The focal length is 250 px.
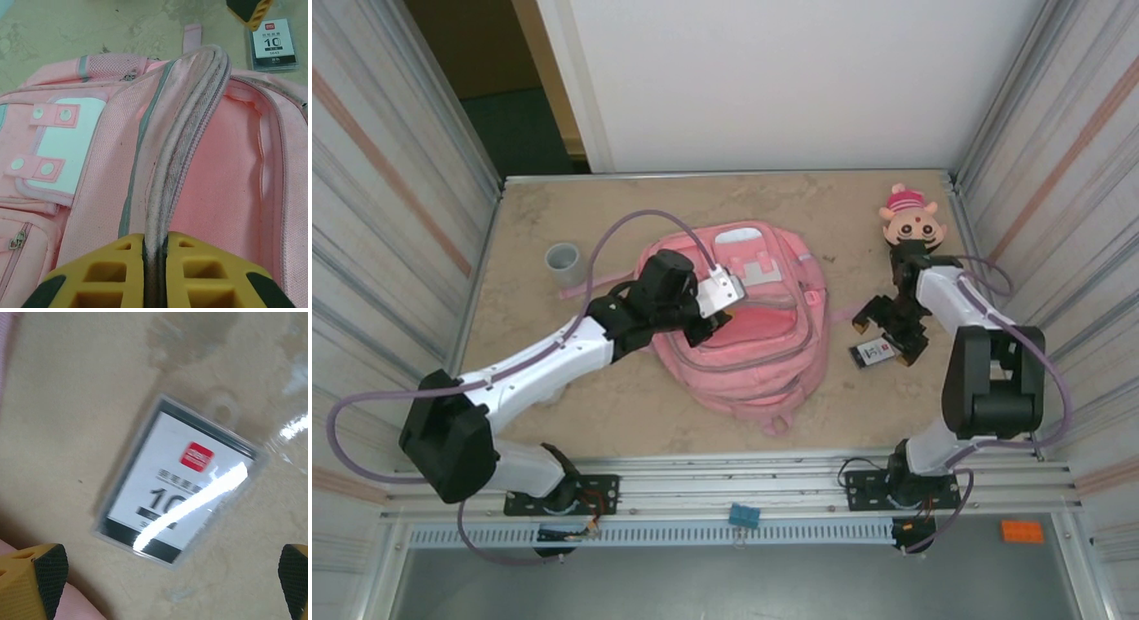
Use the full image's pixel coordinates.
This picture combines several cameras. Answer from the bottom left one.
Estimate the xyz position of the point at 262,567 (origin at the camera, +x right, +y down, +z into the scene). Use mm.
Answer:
(68, 63, 153)

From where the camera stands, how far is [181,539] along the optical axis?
5.40 inches

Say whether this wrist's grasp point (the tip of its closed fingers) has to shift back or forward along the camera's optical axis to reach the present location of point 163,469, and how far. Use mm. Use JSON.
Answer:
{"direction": "forward", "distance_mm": 24}

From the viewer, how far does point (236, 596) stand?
0.169 m

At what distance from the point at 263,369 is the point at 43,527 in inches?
5.90

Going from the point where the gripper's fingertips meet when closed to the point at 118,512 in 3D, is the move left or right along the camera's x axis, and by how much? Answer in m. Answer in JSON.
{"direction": "left", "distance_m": 0.026}

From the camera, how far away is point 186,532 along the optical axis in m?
0.134

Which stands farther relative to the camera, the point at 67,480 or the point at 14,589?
the point at 67,480

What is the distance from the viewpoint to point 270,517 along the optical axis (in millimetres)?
134

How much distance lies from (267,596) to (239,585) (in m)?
0.022

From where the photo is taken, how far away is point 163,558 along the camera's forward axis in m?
0.146

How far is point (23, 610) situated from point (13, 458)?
0.288 ft

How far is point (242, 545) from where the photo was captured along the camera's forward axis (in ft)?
0.479

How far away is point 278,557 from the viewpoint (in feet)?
0.483

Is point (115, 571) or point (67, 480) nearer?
point (67, 480)

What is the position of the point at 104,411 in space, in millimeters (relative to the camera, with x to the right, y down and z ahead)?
(-23, -25, 118)

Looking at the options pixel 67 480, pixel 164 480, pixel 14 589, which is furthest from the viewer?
pixel 67 480

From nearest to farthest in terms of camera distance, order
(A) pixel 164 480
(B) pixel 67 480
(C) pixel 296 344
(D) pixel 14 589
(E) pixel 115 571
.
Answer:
(D) pixel 14 589 < (C) pixel 296 344 < (A) pixel 164 480 < (B) pixel 67 480 < (E) pixel 115 571

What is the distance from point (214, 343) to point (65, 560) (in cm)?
10.2

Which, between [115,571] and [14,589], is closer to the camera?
[14,589]

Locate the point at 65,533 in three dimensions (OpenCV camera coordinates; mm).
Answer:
(-55, 42, 161)

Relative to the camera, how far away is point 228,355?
0.325 ft

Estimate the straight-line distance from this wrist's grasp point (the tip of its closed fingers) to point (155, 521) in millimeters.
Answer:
41

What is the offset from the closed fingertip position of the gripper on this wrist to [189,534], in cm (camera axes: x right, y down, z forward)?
(1.2, 0.3, 4.0)

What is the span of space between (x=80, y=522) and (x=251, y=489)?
10.1 centimetres

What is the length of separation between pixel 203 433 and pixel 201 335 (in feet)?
0.128

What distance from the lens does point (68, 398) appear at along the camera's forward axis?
118 mm
